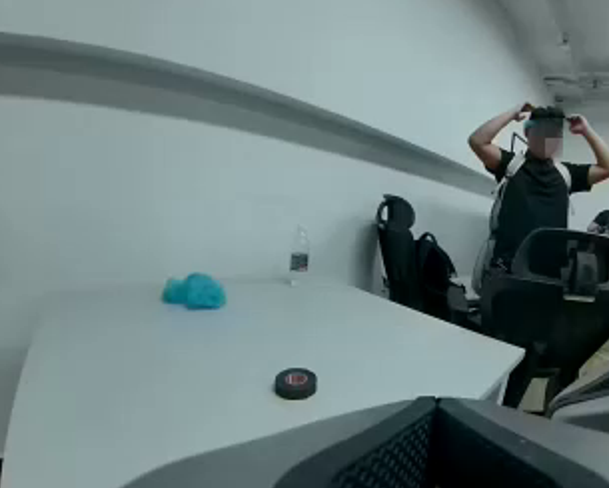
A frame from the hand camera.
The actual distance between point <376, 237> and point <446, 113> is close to 94 cm.
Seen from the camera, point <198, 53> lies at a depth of 99 cm.
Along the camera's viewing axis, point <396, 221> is 142 cm out.
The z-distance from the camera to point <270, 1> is 107 cm.
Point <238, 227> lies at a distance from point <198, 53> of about 66 cm.
